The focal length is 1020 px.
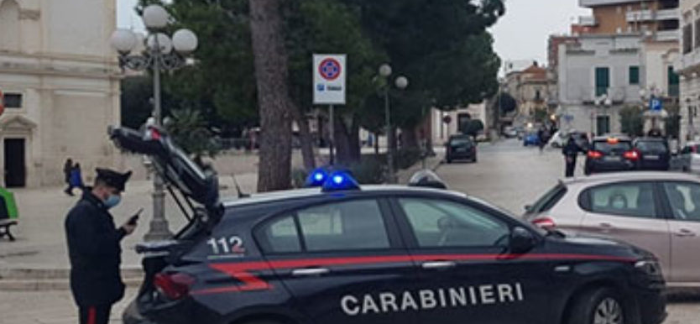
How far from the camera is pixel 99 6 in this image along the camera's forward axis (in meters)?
49.5

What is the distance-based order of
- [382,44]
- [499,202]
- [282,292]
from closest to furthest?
[282,292], [499,202], [382,44]

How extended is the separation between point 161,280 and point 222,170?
47.3 m

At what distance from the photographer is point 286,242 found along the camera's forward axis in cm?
748

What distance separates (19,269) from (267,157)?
694cm

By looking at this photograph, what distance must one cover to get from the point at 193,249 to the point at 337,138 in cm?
3092

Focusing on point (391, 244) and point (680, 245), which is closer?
point (391, 244)

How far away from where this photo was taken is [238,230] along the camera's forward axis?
24.4 feet

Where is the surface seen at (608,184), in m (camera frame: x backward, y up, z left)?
(-10.68, -0.24, -2.73)

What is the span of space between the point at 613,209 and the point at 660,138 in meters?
27.4

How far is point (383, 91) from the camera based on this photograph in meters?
34.4

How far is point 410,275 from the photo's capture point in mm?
7648

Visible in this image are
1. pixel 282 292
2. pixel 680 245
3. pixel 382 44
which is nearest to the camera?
pixel 282 292

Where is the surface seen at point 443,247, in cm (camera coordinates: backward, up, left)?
(-786, -65, -72)

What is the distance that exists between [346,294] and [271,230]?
2.33 feet

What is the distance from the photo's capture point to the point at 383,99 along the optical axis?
36647 mm

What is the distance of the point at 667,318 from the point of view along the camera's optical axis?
33.0 ft

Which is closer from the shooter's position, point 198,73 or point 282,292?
point 282,292

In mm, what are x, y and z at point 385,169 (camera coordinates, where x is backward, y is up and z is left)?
(-38869, -293, -1377)

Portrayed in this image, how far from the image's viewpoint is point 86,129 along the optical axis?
49739 mm

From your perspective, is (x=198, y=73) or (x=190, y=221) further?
(x=198, y=73)

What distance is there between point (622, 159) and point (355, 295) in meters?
26.1

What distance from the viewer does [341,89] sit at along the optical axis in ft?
70.9
